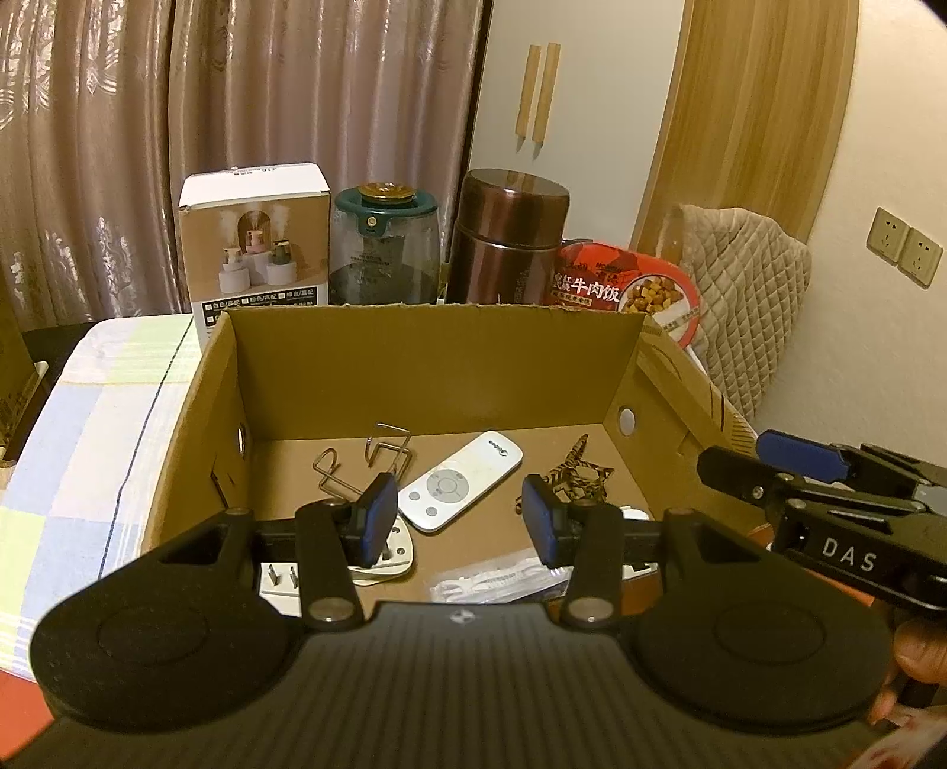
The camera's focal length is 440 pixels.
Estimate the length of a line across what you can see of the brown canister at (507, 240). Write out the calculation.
Physical span ≈ 10.8 cm
Endpoints: (453, 231), (558, 250)
Apparent span = √((558 - 453)² + (250 - 231)²) = 107 px
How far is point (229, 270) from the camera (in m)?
0.336
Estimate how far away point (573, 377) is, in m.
0.374
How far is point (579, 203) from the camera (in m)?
0.719
